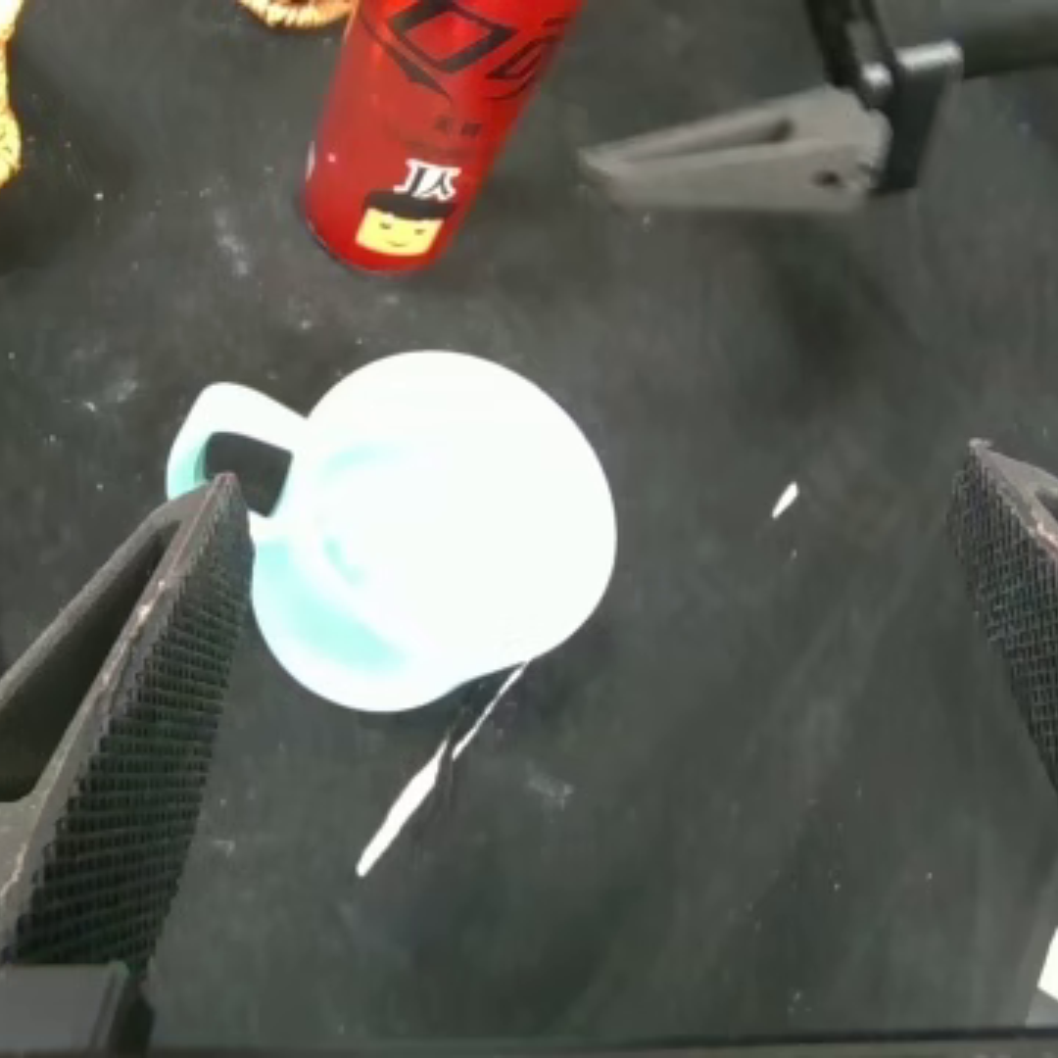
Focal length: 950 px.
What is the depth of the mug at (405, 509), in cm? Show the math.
Real size ≈ 7.5 cm
Endpoints: (328, 392), (509, 667)
Size in pixels = √((509 - 328)² + (667 - 392)²) = 329 px
Distance from the camera = focal length · real size / size in pixels = 950 · 7.5 / 329 = 21.7 cm
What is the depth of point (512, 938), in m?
0.285
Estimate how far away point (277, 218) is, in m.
0.339
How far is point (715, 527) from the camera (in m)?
0.375
